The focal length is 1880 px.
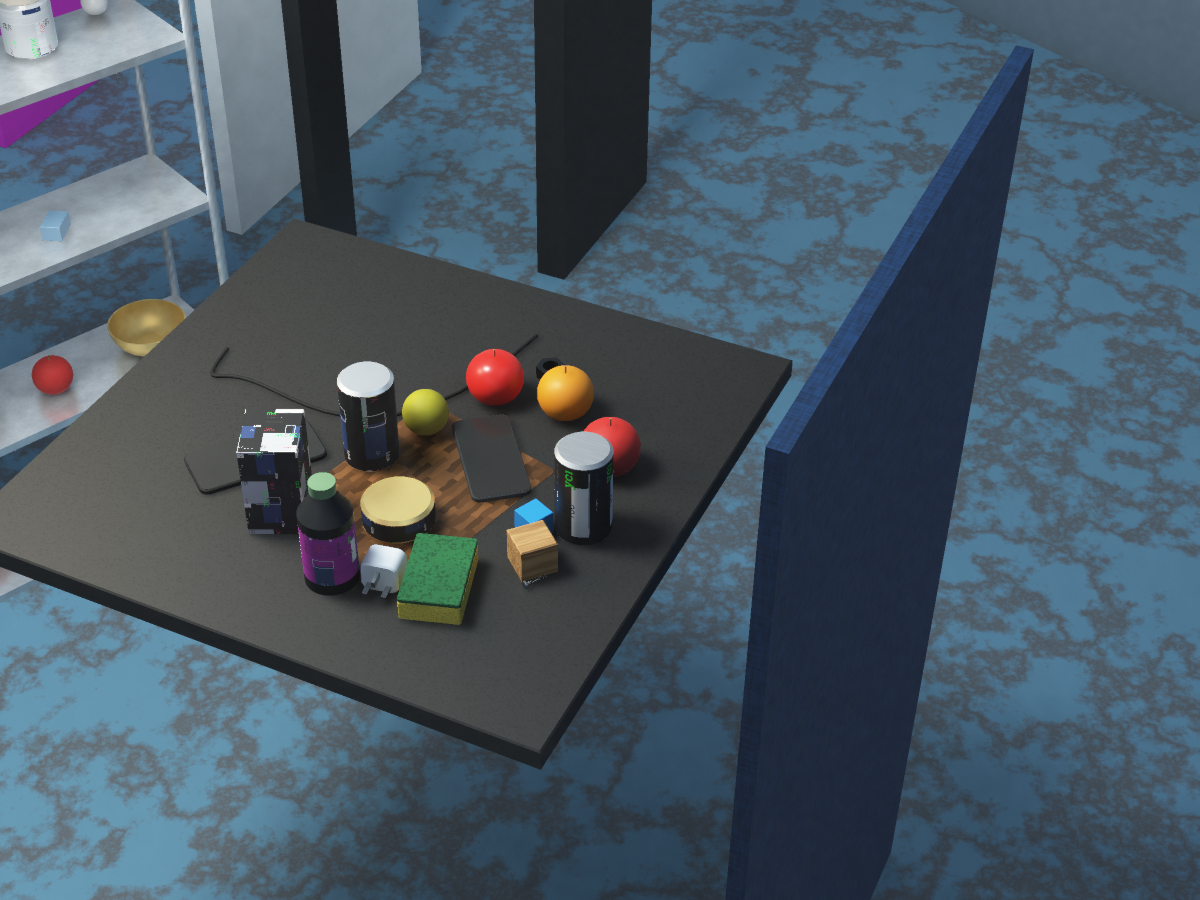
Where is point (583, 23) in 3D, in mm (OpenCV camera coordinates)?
(-33, -859, 3783)

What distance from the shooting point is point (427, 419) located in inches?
88.76

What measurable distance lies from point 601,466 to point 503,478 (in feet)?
0.62

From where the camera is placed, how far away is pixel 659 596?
11.012 ft

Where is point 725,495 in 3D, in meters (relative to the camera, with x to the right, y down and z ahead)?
(0.238, 0.086, 3.565)

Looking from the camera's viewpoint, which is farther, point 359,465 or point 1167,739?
point 1167,739

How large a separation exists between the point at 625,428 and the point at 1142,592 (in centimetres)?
153.1

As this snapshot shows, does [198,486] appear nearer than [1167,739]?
Yes

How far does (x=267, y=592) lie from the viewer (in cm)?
208.4

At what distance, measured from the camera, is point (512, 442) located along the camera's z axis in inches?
89.40

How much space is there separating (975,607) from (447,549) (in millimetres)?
1516

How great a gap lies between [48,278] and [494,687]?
2447mm

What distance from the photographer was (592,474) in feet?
6.80

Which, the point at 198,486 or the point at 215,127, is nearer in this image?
the point at 198,486

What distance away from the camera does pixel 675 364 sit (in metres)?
2.41

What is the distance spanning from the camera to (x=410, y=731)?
3.11 metres

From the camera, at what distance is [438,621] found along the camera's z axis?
204.6 cm
